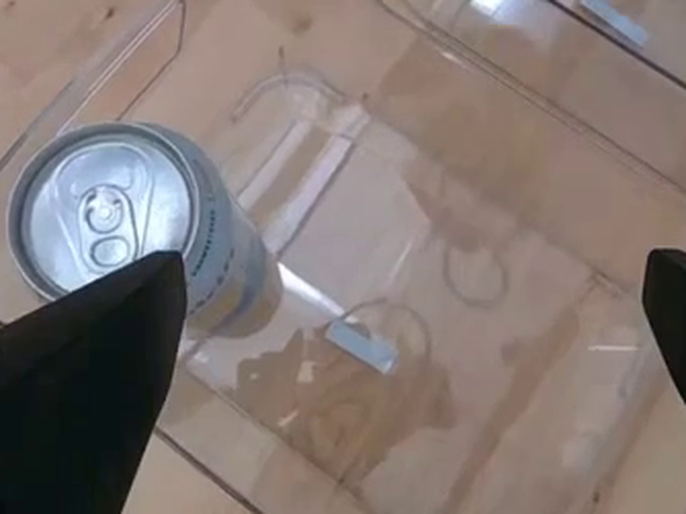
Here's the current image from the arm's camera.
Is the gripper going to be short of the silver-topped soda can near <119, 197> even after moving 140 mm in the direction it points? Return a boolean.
false
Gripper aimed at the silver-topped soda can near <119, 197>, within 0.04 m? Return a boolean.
false
